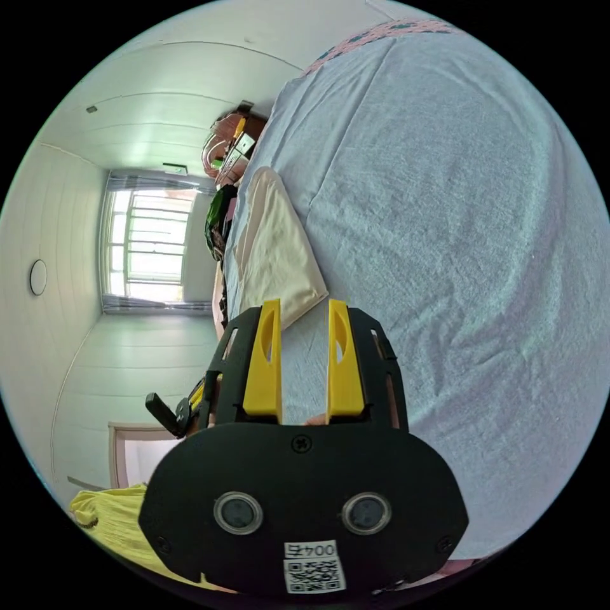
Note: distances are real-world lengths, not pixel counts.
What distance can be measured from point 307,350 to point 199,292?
3575mm

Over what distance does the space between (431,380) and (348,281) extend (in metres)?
0.127

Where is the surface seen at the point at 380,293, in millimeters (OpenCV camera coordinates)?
(69, -16, 156)

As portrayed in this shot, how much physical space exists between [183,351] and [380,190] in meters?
3.167

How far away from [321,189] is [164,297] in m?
3.834

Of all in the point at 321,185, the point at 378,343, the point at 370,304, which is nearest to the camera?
the point at 378,343

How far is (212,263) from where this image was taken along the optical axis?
116.41 inches

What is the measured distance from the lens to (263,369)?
73 millimetres

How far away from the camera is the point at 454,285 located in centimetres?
10.2

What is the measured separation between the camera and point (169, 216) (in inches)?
92.53

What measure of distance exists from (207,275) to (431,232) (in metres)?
3.578

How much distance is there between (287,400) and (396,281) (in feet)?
0.854

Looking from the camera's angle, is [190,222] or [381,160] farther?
[190,222]

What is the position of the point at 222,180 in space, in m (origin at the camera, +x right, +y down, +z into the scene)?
(-1.039, -1.588, 1.683)

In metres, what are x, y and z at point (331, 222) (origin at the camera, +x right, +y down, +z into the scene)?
(0.031, -0.111, 0.209)

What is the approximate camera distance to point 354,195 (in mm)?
177

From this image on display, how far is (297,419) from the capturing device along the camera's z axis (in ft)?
0.856

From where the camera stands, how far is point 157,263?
2543mm

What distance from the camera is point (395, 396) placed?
6.4cm

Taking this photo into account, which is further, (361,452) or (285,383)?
(285,383)

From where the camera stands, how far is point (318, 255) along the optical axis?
0.746 ft

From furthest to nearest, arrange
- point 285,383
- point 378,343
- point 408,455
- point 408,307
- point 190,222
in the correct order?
point 190,222
point 285,383
point 408,307
point 378,343
point 408,455

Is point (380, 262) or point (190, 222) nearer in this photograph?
point (380, 262)
